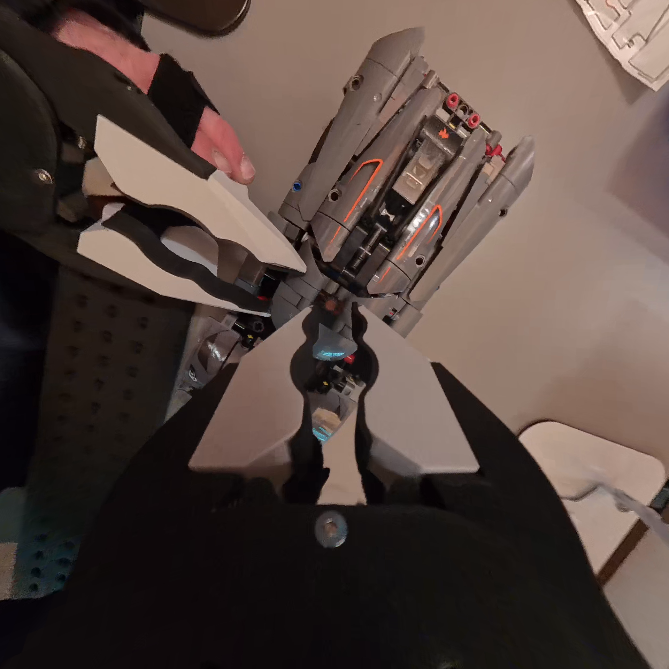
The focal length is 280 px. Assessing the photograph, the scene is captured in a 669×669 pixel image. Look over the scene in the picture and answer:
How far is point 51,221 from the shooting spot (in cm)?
13.1

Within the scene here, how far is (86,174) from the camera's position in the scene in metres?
0.13

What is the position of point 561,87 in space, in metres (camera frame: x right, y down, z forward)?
(0.168, -0.182, 0.208)

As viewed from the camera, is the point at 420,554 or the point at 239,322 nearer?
the point at 420,554

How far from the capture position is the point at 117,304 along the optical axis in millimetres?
216

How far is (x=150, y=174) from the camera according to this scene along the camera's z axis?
11.9 cm

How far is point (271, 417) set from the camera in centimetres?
7.5

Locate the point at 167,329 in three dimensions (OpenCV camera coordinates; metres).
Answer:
(-0.134, -0.004, 0.225)

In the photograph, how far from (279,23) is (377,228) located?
171mm

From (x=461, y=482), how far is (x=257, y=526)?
1.67 inches

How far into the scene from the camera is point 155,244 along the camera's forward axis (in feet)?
0.50

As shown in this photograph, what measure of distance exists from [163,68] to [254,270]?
0.10m

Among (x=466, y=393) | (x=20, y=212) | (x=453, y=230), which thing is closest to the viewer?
(x=466, y=393)

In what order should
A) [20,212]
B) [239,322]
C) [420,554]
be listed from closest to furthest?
[420,554] < [20,212] < [239,322]

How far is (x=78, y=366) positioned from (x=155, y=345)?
63mm

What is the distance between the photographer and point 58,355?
0.22m

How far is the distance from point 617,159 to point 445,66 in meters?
0.15

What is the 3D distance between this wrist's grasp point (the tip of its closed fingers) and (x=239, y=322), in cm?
8.0

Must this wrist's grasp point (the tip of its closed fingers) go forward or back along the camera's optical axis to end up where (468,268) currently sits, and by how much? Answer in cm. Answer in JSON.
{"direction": "forward", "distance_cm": 8.5}

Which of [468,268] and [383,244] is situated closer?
[383,244]

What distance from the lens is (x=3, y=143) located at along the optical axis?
10.8 centimetres

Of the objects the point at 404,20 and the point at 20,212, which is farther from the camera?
the point at 404,20

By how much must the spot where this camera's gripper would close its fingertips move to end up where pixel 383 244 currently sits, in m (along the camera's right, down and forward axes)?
(0.029, -0.039, 0.014)

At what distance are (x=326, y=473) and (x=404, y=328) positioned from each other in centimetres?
16.5

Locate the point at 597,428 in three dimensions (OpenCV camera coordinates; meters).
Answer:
(0.258, 0.092, 0.275)

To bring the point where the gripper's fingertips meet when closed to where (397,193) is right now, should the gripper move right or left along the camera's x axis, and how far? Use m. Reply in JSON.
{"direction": "right", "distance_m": 0.034}

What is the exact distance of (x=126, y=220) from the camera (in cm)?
14.3
